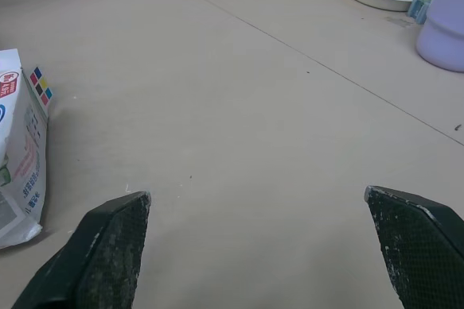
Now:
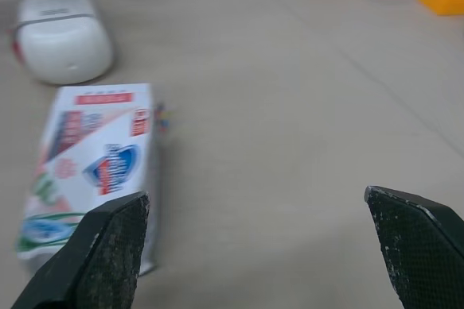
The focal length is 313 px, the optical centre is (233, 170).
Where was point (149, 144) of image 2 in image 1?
[19, 103]
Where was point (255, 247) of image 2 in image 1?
[156, 189]
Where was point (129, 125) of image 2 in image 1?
out of view
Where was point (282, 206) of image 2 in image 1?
[183, 149]
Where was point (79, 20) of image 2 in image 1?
out of view
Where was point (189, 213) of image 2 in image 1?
[83, 172]
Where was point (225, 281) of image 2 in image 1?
hidden
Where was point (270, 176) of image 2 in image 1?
[170, 126]
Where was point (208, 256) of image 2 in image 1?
hidden
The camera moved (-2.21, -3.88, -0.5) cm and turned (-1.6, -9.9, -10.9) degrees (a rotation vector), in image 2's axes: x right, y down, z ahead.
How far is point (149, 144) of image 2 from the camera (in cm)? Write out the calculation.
Same point in image 1: (19, 103)
Lens distortion: small
Corrected for the turn = (19, 103) rotated by (1.6, 9.9, 10.9) degrees = (104, 69)
Disparity in y = 69 - 144 = -75 px
Pixels from centre = 69 - 170 = -101 px
Depth = (focal length * move down - pixels from centre * move ahead) / disparity = (313 * (-3.88) - (-101) * (-0.5)) / (-75) = (-1214.44 - 50.5) / (-75) = -1264.94 / (-75) = 16.9 cm
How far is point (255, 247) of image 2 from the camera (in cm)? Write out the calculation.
Same point in image 1: (156, 189)
Lens distortion: small
Corrected for the turn = (156, 189) rotated by (1.6, 9.9, 10.9) degrees = (210, 170)
Disparity in y = 170 - 247 = -77 px
Pixels from centre = 170 - 170 = 0 px
Depth = (focal length * move down - pixels from centre * move ahead) / disparity = (313 * (-3.88) - 0 * (-0.5)) / (-77) = (-1214.44 - 0) / (-77) = -1214.44 / (-77) = 15.8 cm
